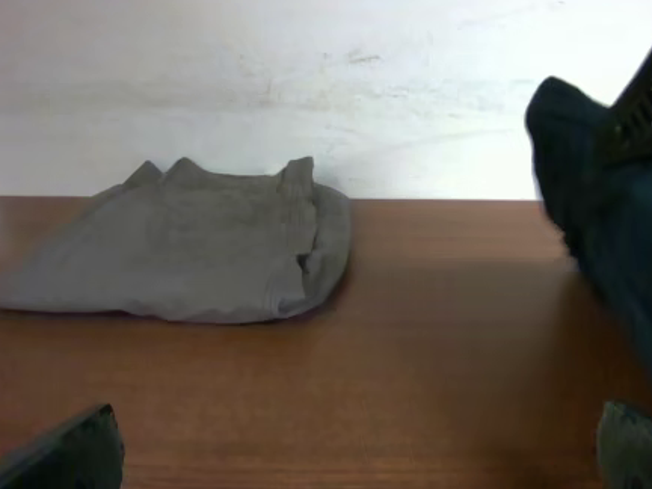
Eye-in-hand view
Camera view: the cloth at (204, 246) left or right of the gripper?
It's left for the cloth at (204, 246).
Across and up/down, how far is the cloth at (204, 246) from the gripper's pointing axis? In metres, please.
Shift 0.152 m left and 0.127 m down.
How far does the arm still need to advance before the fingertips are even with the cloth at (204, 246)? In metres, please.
The cloth at (204, 246): 0.353 m.
